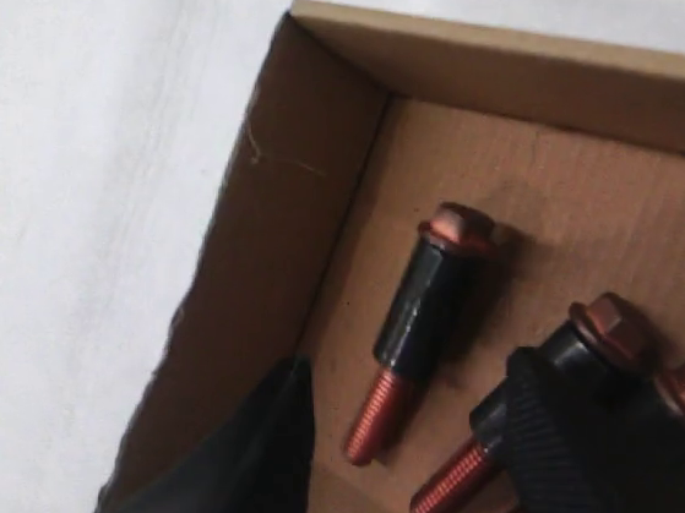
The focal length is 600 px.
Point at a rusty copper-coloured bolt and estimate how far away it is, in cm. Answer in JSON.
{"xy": [452, 251], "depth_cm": 14.7}
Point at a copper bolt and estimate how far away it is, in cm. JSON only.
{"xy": [468, 470], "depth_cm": 13.9}
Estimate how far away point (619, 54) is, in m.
0.103
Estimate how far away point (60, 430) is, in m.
0.239
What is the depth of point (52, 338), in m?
0.253
